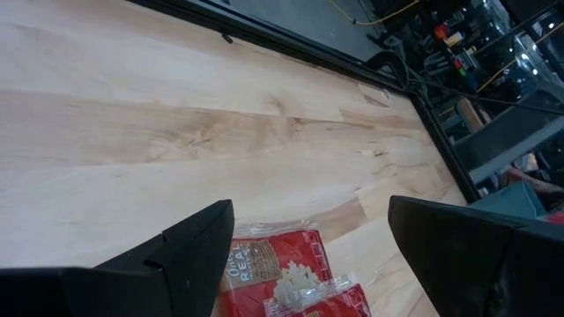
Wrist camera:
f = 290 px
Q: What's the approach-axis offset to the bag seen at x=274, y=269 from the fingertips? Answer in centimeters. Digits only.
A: 5.3
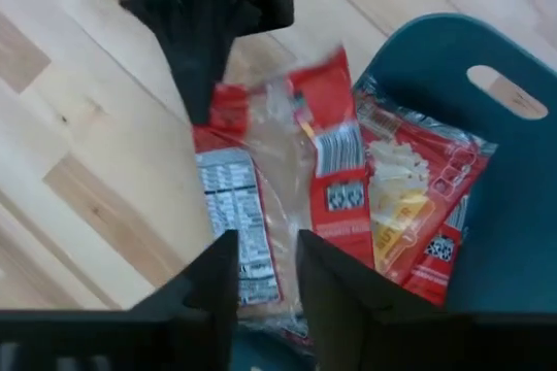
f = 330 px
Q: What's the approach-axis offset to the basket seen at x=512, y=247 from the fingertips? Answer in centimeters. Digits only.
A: 13.8
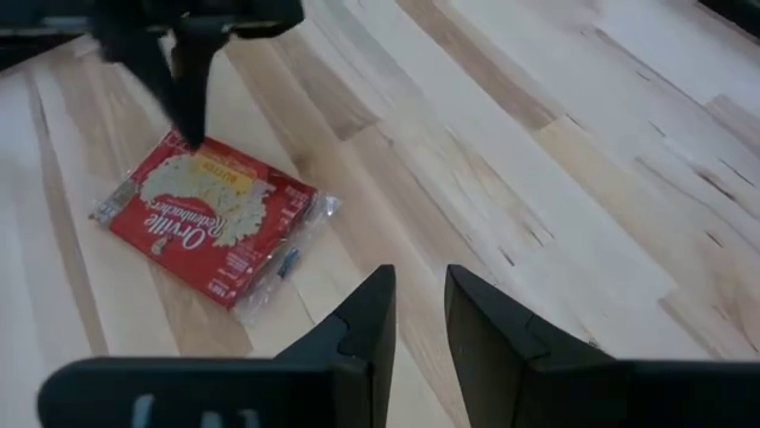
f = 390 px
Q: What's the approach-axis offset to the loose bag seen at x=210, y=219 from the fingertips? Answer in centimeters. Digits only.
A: 18.3
